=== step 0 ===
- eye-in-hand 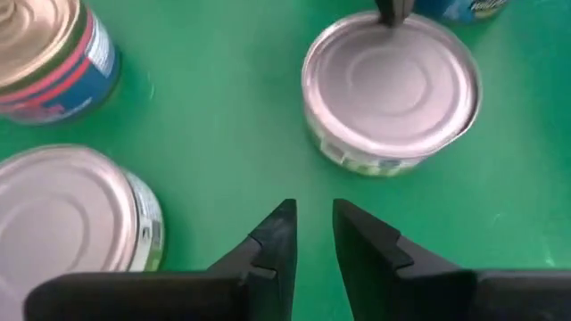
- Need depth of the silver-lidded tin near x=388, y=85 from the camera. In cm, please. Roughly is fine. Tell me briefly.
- Approximately 14 cm.
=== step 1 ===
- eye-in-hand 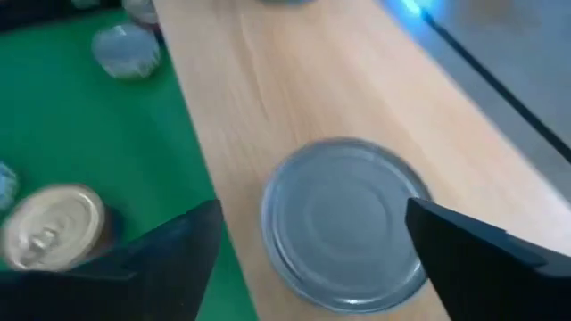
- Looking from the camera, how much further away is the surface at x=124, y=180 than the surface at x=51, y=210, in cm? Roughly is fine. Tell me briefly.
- Looks like 6 cm.
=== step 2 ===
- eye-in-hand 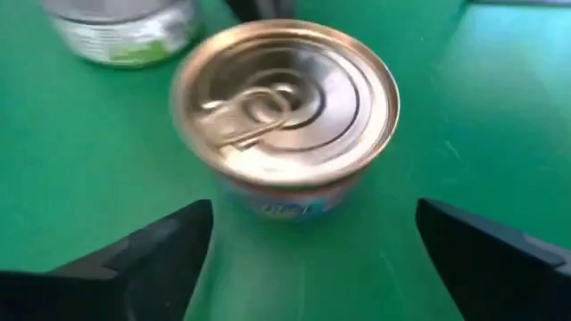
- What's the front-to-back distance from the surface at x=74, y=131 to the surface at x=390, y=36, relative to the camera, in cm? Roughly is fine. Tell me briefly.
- By about 6 cm.
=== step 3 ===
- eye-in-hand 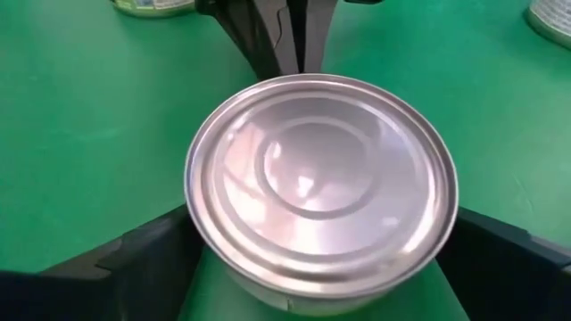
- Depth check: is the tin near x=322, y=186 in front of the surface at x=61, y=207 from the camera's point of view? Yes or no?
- Yes
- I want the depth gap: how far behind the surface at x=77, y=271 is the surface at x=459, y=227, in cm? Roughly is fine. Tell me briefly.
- My estimate is 3 cm.
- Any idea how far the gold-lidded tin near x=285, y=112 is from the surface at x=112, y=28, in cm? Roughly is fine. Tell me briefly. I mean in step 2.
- About 12 cm apart.
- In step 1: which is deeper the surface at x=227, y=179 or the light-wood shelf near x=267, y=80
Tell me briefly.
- The light-wood shelf near x=267, y=80 lies farther out.
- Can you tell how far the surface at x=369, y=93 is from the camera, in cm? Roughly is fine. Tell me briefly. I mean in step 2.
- Estimated at 12 cm.
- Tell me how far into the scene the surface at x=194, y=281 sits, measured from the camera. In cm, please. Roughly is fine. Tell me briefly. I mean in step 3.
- Its depth is about 10 cm.
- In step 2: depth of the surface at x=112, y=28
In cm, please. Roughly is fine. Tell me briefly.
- It's about 15 cm away.
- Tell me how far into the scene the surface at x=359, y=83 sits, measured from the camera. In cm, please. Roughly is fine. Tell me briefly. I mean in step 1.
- Its depth is about 22 cm.
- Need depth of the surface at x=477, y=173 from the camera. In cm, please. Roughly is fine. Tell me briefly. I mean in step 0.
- 16 cm from the camera.
